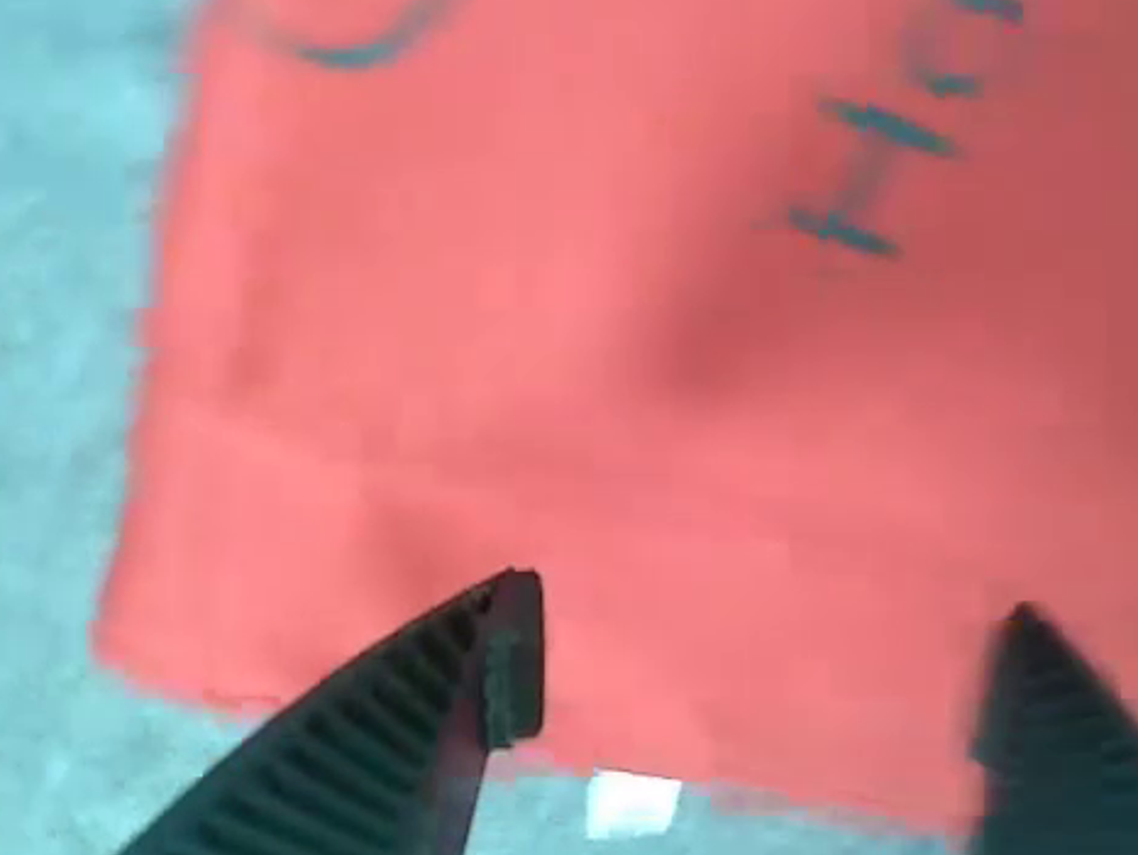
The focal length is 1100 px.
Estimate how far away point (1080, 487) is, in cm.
17.5
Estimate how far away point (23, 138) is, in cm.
15.4
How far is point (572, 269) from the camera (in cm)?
16.1
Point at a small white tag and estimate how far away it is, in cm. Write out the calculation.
Position in the image: (633, 809)
Endpoints: (588, 804), (676, 810)
Size in pixels = sqrt((676 - 588)^2 + (810 - 804)^2) = 88 px
Real size ≈ 1.6 cm
Depth = focal length * real size / size in pixels = 1100 * 1.6 / 88 = 20.0 cm
